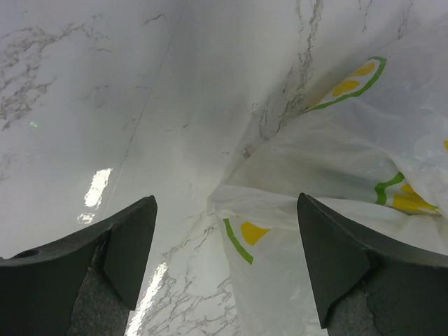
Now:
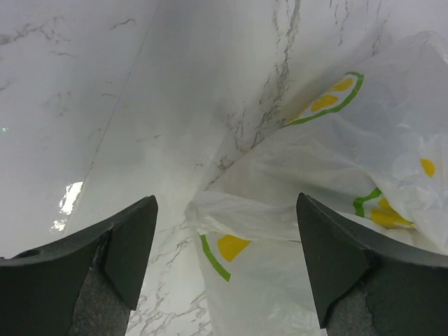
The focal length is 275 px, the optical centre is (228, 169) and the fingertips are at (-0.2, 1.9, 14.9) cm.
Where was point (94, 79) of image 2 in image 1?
[129, 72]
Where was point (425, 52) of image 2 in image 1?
out of view
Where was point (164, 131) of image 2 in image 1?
[191, 122]
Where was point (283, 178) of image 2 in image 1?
[304, 162]
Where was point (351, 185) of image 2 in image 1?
[372, 168]
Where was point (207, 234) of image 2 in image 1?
[230, 219]
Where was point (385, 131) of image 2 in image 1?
[407, 113]
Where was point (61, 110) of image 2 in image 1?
[99, 103]
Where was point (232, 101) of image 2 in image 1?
[256, 91]
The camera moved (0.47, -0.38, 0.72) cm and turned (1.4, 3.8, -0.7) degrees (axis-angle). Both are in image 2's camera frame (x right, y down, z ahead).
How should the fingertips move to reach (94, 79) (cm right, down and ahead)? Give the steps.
Match in image 1: (129, 72)
Lens distortion: small
Corrected for the turn = (129, 72) rotated by (-1.4, -3.8, 0.7) degrees = (110, 76)
Disparity in x = 110 − 94 = 16 px
Pixels from centre = 110 − 228 = -118 px
Depth = (focal length × move right − pixels from centre × move ahead) ÷ disparity = (275 × 0.47 − (-118) × 0.72) ÷ 16 = (129.25 − (-84.96)) ÷ 16 = 214.21 ÷ 16 = 13.4 cm
Right of the camera = (x − centre x) × depth ÷ focal length = (94 − 228) × 13.4 ÷ 275 = -6.5 cm
Down from the camera = (y − centre y) × depth ÷ focal length = (79 − 169) × 13.4 ÷ 275 = -4.4 cm
Offset = (right, down, depth) − fingertips = (-6.5, -4.4, 13.4) − (-0.2, 1.9, 14.9) = (-6.3, -6.3, -1.5) cm
Between the fingers? no
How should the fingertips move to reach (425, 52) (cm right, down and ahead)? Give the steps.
Match in image 1: out of view, so can't triangulate
Estimated depth ≈ 16.7 cm
Right of the camera ≈ 12.2 cm
Down from the camera ≈ -7.2 cm
Offset = (right, down, depth) − fingertips = (12.2, -7.2, 16.7) − (-0.2, 1.9, 14.9) = (12.4, -9.1, 1.8) cm
Between the fingers? no
